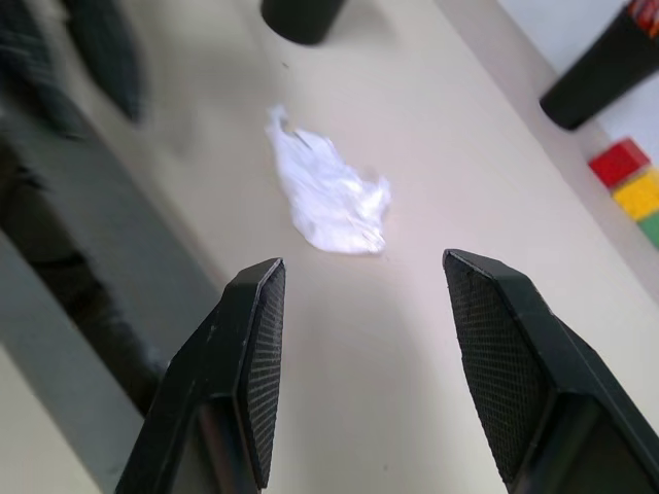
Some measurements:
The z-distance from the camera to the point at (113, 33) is 5.7 inches.
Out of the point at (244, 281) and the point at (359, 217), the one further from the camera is the point at (359, 217).
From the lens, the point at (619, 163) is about 18.3 inches away.
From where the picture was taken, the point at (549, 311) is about 2.7 inches away.
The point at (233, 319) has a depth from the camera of 2.7 inches.
